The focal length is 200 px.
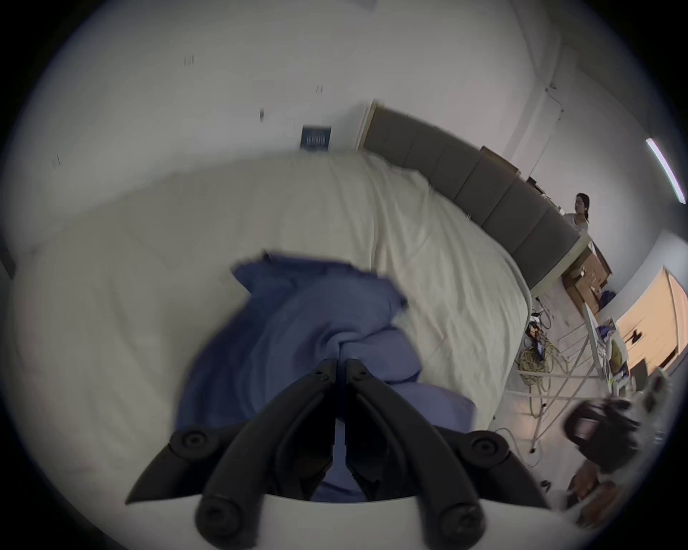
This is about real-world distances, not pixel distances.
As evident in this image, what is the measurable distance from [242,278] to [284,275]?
2.88 inches

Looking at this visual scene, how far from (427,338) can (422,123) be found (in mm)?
911

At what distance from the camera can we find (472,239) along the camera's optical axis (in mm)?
618

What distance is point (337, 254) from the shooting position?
41.5cm

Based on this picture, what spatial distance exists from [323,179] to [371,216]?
0.240 m

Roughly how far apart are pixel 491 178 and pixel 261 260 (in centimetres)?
81.7

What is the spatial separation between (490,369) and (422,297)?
0.228m

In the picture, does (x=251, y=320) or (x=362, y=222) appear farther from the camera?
(x=362, y=222)

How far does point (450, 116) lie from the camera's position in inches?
53.30

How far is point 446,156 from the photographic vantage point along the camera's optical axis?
0.692 m

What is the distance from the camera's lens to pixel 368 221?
52.6cm

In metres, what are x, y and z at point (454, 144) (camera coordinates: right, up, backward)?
(0.453, 0.537, -0.645)

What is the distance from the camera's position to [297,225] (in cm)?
44.4

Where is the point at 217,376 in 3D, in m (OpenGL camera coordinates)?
(-0.162, -0.130, -0.207)

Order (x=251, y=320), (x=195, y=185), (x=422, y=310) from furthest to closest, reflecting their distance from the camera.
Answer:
1. (x=195, y=185)
2. (x=422, y=310)
3. (x=251, y=320)

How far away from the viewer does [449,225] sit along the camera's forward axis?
2.072 ft

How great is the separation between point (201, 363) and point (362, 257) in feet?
1.154

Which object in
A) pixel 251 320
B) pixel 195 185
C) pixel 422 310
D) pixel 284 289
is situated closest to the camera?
pixel 251 320

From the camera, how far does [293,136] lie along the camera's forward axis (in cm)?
84.5

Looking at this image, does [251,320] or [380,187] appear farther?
[380,187]

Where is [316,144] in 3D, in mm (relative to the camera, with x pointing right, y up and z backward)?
(-148, 711, -959)

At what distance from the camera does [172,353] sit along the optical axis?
0.670 feet

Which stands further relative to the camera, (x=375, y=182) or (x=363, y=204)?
(x=375, y=182)
